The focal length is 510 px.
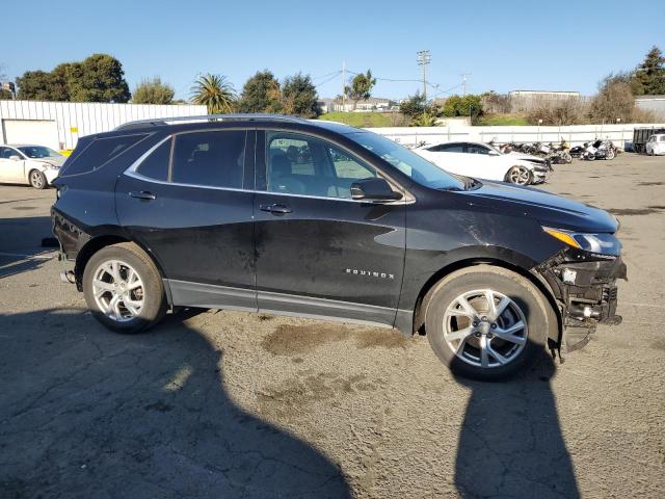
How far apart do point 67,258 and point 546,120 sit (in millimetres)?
62137

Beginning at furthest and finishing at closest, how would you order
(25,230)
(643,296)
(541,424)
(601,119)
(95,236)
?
(601,119) → (25,230) → (643,296) → (95,236) → (541,424)

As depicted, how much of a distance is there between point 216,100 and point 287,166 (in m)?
56.2

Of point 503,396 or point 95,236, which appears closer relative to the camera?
point 503,396

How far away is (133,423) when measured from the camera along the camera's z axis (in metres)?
3.24

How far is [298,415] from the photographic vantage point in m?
3.32

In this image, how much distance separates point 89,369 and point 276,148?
2.27 meters

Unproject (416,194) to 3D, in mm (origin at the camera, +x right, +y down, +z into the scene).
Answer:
(616, -402, 3775)

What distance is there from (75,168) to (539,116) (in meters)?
61.8

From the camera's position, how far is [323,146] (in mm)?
4117

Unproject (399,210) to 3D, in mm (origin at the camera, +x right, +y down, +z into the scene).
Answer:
(491, -285, 3756)

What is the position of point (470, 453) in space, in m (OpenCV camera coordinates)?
(0.79, 1.17, 2.93)

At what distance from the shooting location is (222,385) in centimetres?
373

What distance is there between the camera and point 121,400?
3510 millimetres

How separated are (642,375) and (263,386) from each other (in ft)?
9.22

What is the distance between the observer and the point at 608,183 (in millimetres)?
18578

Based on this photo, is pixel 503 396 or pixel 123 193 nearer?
pixel 503 396

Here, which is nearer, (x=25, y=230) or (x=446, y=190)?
(x=446, y=190)

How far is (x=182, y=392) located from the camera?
3.62m

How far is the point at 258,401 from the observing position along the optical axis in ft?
11.5

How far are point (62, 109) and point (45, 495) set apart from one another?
34.4 meters

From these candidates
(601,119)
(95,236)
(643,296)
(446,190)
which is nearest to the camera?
(446,190)

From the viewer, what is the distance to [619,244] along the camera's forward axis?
12.3ft
